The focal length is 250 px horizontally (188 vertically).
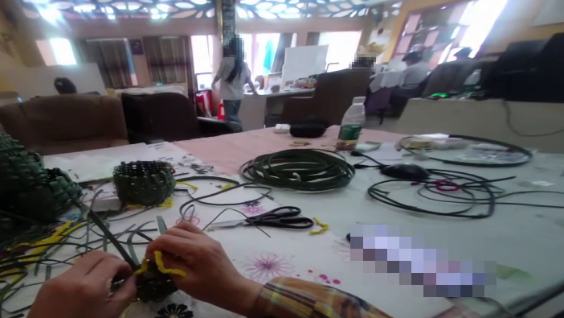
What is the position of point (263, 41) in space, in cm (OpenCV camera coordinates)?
(-57.1, -334.6, 691.7)

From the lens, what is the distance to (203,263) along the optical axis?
21.0 centimetres

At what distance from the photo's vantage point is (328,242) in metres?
0.455

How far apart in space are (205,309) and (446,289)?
0.341 m

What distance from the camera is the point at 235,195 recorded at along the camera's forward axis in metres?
0.615

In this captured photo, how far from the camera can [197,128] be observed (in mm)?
1917

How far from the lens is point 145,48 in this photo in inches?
190.56

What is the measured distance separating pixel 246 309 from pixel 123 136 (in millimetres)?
1745

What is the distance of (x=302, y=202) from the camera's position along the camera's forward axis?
0.625 meters

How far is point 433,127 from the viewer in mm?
2452

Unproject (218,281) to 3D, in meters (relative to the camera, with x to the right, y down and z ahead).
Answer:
(-0.052, 0.152, 0.207)

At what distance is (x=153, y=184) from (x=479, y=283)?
1.869 ft

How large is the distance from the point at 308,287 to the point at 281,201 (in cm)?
35.6

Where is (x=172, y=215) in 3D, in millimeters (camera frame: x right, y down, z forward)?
(-232, 155, 502)

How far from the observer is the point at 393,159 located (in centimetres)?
98.5

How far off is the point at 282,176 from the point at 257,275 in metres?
0.394

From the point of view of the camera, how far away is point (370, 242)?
0.439 metres
